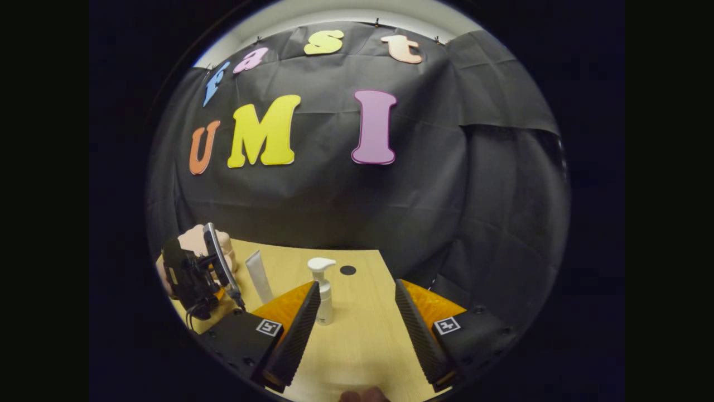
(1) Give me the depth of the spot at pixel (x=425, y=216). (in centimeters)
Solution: 76.7 centimeters.
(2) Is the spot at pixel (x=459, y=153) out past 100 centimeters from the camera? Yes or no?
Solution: No.
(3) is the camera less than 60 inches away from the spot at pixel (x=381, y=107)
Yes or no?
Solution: Yes.
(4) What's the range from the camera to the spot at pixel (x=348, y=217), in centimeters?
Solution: 74.5 centimeters.
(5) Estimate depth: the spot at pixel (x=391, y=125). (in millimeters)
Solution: 637 millimeters.
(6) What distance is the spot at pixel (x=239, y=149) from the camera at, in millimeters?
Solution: 626 millimeters.
